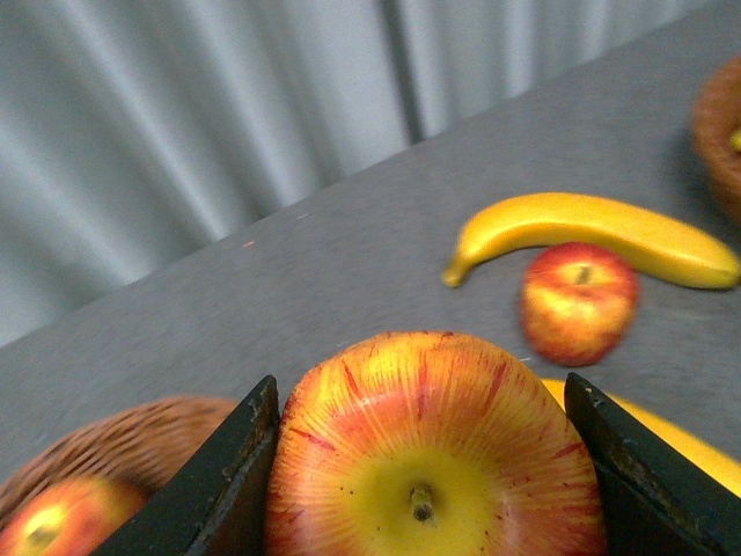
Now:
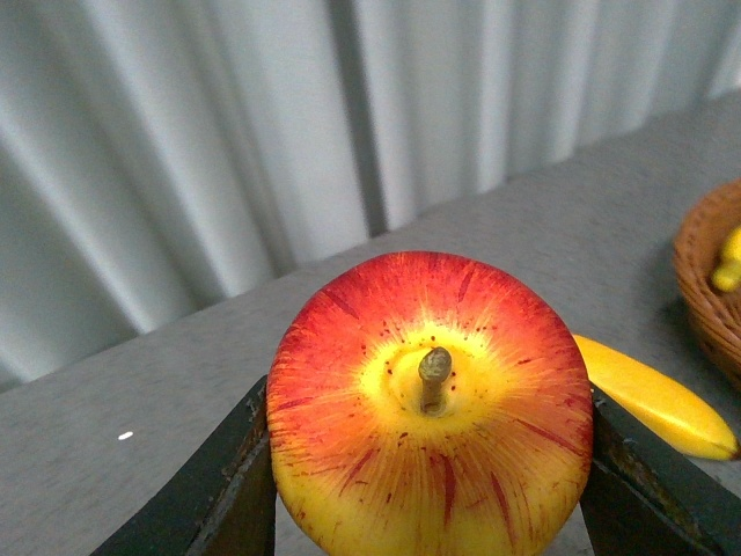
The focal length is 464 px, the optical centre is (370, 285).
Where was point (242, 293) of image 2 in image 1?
[299, 201]
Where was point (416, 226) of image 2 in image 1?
[452, 131]
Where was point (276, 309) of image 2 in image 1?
[330, 211]
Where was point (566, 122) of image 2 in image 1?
[596, 18]
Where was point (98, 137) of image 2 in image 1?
[170, 61]
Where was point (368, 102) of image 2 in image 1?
[402, 11]
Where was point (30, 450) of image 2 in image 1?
[143, 328]
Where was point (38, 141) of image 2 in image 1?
[127, 65]
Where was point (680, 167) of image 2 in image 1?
[714, 51]
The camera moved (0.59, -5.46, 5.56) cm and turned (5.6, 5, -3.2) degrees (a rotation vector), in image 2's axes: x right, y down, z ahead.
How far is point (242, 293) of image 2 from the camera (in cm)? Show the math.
Same point in image 1: (299, 201)
Lens distortion: small
Without the rotation = (299, 201) rotated by (-5.6, -5, 3.2) degrees = (262, 241)
Parallax in y = 241 - 293 = -52 px
Pixels from centre = 241 - 285 = -44 px
Depth = (focal length × move down - pixels from centre × move ahead) / parallax = (464 × (-5.46) - (-44) × 5.56) / (-52) = (-2533.44 - (-244.64)) / (-52) = -2288.8 / (-52) = 44.0 cm
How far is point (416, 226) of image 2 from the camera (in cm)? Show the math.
Same point in image 1: (452, 131)
Lens distortion: small
Without the rotation = (452, 131) rotated by (-5.6, -5, 3.2) degrees = (416, 185)
Parallax in y = 185 - 226 = -41 px
Pixels from centre = 185 - 285 = -100 px
Depth = (focal length × move down - pixels from centre × move ahead) / parallax = (464 × (-5.46) - (-100) × 5.56) / (-41) = (-2533.44 - (-556)) / (-41) = -1977.44 / (-41) = 48.2 cm
